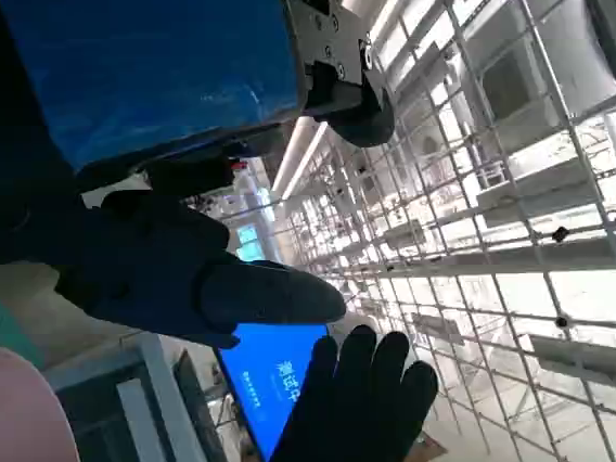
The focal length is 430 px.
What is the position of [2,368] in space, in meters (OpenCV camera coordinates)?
(-0.223, 0.100, 0.306)

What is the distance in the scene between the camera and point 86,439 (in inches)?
41.60

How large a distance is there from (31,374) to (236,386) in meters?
0.814

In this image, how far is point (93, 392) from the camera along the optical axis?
1063 millimetres

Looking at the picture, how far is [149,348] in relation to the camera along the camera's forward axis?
1.012 metres

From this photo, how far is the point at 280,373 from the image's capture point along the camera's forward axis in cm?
109.4

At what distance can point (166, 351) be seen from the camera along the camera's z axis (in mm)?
1044

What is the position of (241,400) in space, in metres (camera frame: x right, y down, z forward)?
(-0.169, 0.429, 1.070)

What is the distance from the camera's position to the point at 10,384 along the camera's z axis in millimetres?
308

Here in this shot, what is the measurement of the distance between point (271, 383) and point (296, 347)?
0.110m

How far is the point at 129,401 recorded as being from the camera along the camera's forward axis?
0.990 m

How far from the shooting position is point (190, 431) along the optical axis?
100.6 centimetres

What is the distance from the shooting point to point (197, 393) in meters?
1.174

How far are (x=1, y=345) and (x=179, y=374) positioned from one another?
2.123 feet

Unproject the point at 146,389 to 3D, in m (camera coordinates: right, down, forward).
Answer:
(-0.389, 0.384, 1.020)
